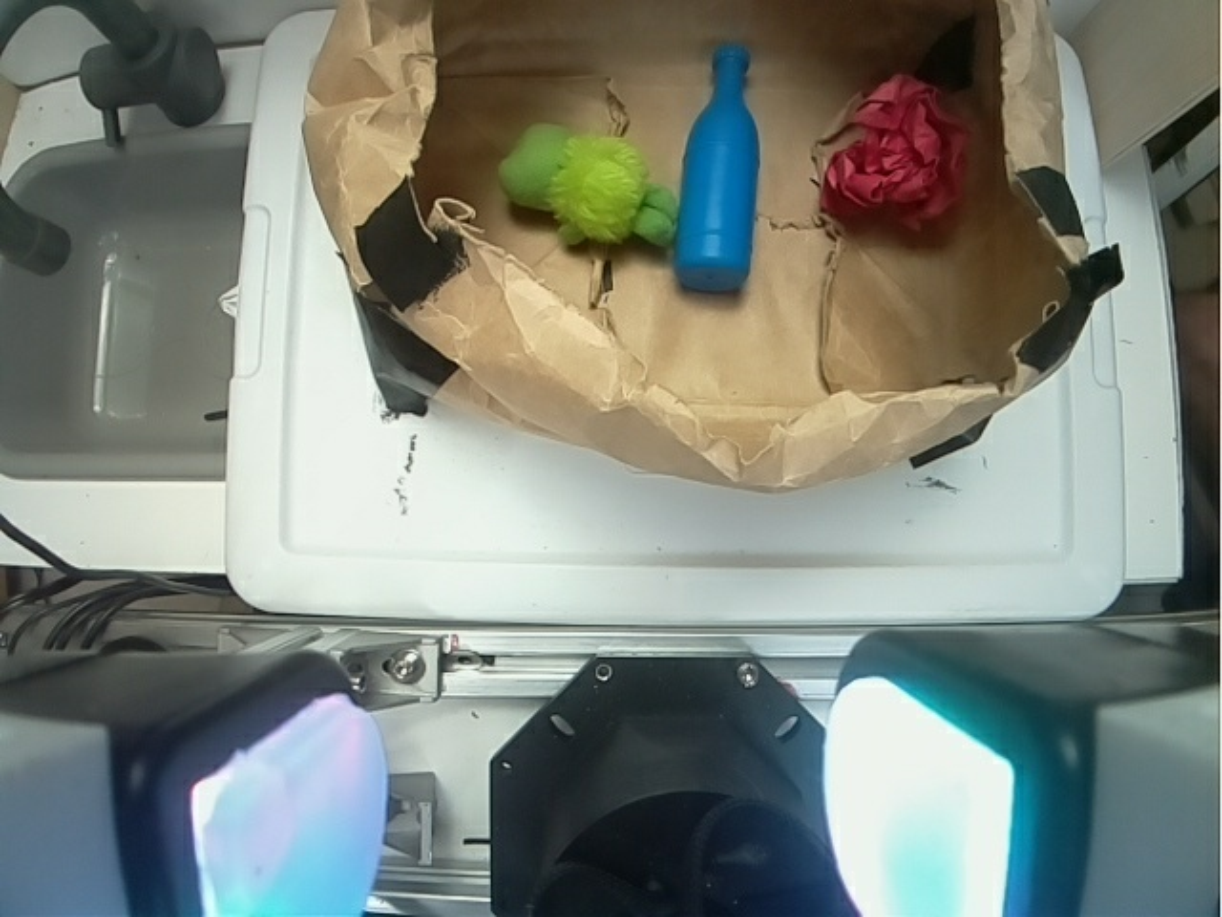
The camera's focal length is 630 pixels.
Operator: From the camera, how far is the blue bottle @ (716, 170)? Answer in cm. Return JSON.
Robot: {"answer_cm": 26.1}
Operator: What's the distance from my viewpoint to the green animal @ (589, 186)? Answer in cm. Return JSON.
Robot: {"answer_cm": 24.5}
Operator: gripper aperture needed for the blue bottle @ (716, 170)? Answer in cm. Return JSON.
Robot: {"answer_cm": 3.3}
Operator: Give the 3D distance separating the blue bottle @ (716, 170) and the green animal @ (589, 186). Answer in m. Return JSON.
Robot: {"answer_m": 0.058}
